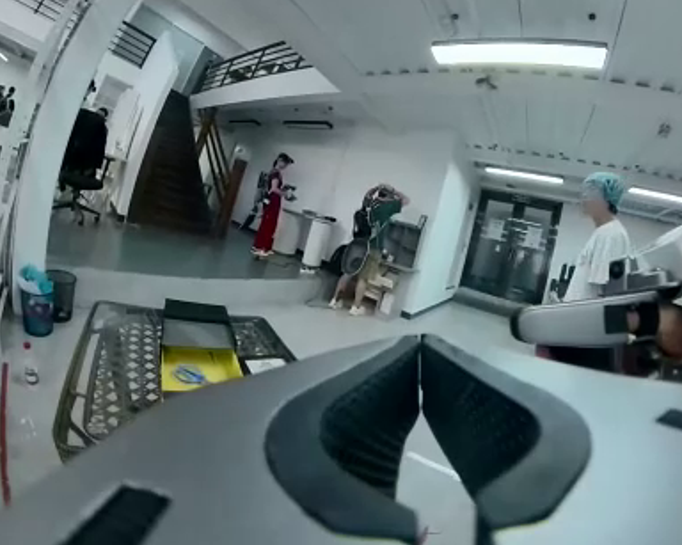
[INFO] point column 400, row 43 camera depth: 1.50 meters.
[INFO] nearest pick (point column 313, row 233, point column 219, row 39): Point column 313, row 233.
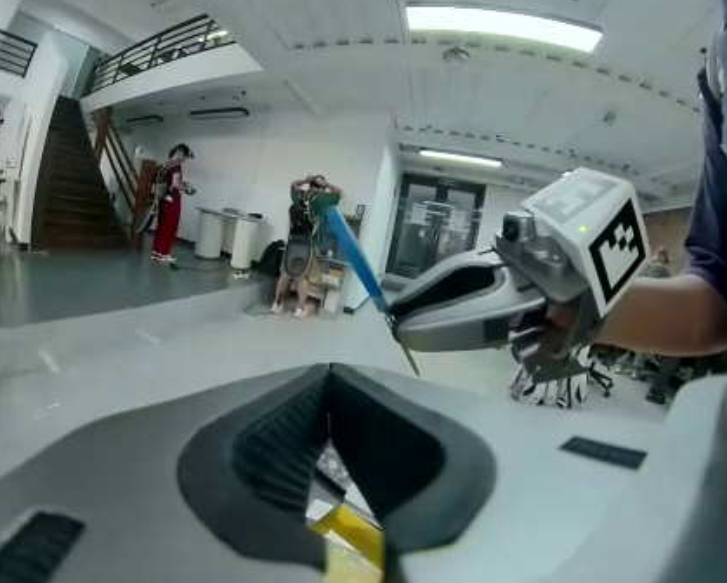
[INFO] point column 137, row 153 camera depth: 2.52 meters.
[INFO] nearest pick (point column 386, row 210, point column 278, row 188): Point column 278, row 188.
